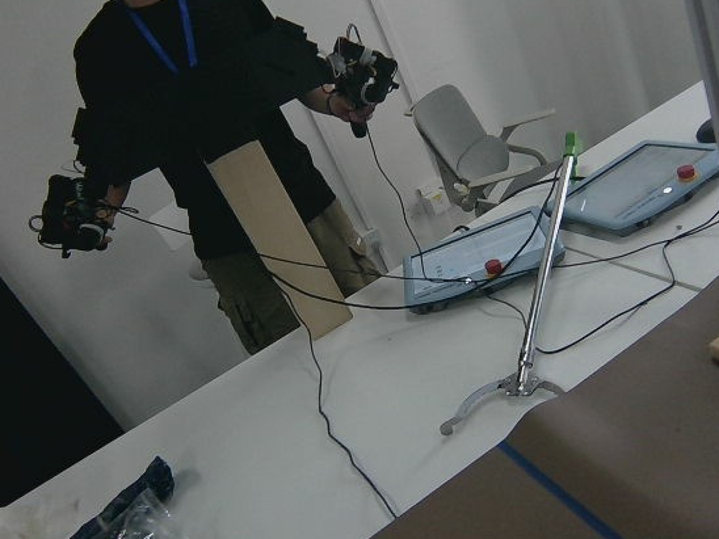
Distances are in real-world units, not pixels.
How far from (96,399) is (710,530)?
2.105 m

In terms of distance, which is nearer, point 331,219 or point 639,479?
point 639,479

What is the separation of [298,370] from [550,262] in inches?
18.93

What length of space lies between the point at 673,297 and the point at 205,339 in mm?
1890

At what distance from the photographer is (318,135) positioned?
95.51 inches

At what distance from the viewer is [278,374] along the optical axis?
1133 millimetres

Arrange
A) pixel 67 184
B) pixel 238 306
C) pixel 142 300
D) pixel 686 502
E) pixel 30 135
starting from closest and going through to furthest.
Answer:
pixel 686 502
pixel 67 184
pixel 238 306
pixel 30 135
pixel 142 300

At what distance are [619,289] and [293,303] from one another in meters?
0.564

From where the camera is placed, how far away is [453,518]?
56.3cm

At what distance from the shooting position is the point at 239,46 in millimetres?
988

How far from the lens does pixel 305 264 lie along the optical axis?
112.2 cm

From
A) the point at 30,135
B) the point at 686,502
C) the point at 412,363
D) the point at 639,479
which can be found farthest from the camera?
the point at 30,135

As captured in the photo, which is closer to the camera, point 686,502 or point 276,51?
point 686,502

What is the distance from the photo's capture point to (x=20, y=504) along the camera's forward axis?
3.611 ft

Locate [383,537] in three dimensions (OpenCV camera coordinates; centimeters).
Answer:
(2.3, 25.3, 57.8)

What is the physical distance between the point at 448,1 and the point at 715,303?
7.171 feet

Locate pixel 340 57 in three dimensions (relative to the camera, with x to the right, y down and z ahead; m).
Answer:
(-0.035, -0.387, 1.107)

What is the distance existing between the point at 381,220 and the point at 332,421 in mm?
1737

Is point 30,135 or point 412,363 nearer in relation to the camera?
point 412,363

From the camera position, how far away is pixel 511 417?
2.574ft

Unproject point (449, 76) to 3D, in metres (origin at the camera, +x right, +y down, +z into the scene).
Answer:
(0.383, -0.823, 2.583)

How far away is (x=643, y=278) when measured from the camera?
912mm

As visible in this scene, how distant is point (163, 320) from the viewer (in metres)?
2.330
